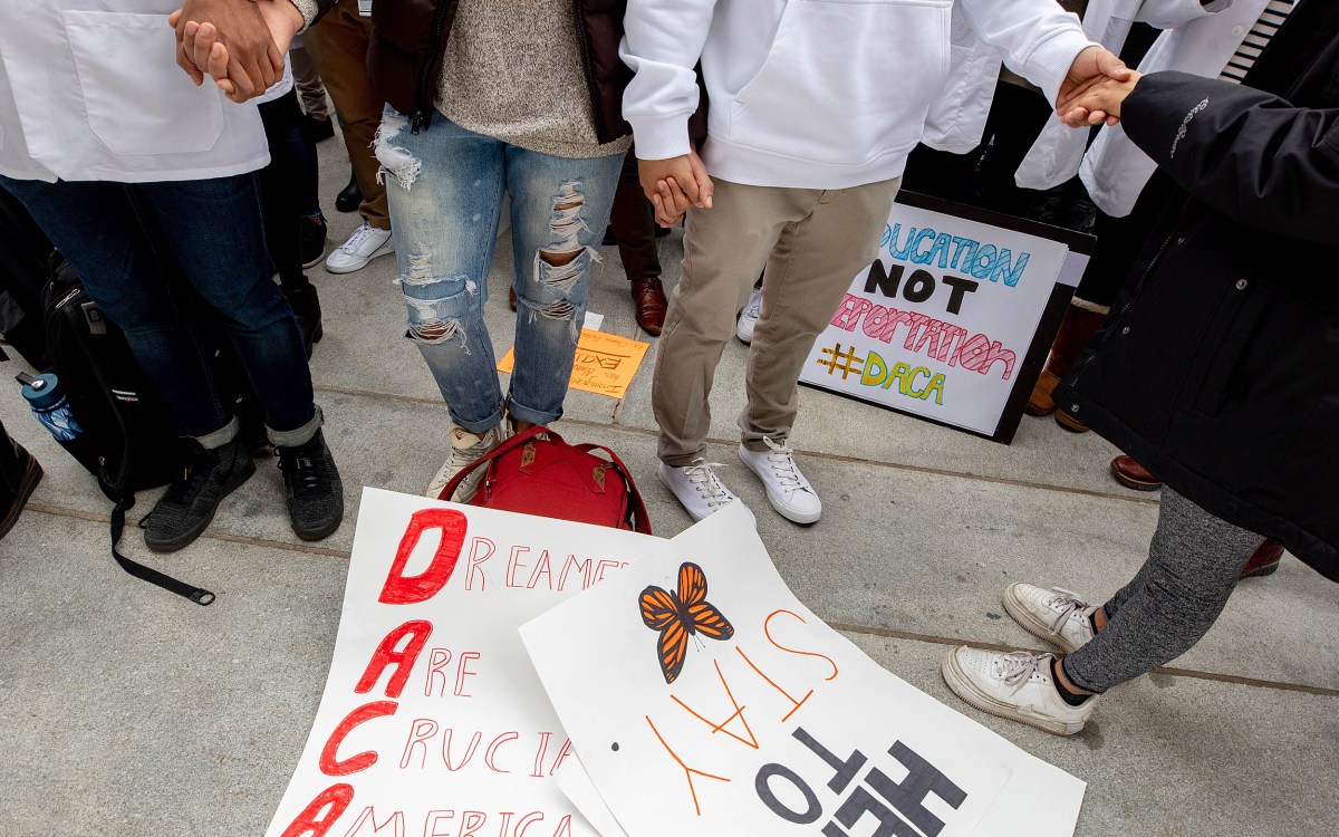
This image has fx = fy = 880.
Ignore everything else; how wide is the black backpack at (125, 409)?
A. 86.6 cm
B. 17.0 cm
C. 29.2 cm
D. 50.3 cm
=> C.
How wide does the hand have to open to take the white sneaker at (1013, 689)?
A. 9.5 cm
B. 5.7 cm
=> A.
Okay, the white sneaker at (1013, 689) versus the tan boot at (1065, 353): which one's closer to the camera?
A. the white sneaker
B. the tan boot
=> A.
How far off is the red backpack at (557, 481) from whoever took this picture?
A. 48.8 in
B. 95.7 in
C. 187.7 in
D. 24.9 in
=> A.
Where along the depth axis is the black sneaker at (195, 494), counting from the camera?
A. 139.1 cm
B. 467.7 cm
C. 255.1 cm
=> A.
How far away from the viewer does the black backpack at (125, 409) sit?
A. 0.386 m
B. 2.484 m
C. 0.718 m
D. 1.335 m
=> D.
